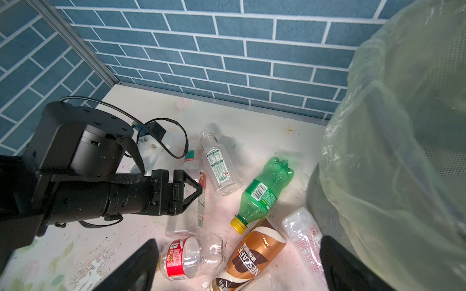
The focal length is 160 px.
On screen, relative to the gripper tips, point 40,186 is higher.
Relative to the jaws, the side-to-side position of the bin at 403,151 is 9.1 cm to the right.
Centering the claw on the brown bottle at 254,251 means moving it 3.1 cm to the right and 17.4 cm down.
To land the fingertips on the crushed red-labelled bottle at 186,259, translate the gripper 8.4 cm to the left, 18.9 cm down and 11.0 cm forward.
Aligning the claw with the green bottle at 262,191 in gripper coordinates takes 5.1 cm to the right and 11.7 cm down.
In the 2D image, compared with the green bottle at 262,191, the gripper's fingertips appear lower.
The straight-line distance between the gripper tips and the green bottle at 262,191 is 22.6 cm.
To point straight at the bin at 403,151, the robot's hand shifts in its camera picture up.
